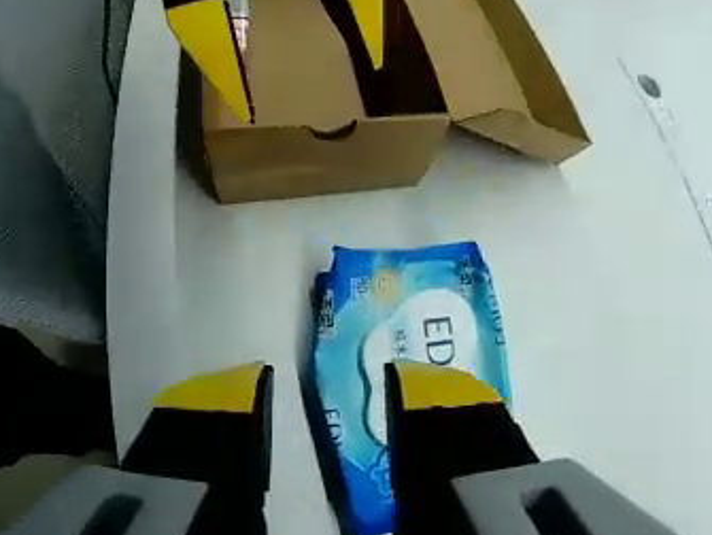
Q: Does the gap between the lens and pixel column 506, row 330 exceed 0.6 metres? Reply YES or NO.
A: NO.
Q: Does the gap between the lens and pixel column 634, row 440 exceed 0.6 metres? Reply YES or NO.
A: NO.
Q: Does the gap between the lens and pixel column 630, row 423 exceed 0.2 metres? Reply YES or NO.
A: YES.
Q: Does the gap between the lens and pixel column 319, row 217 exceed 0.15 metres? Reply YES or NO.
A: YES.
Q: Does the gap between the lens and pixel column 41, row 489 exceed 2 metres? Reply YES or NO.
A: NO.
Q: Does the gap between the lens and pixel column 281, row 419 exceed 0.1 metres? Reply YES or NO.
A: YES.
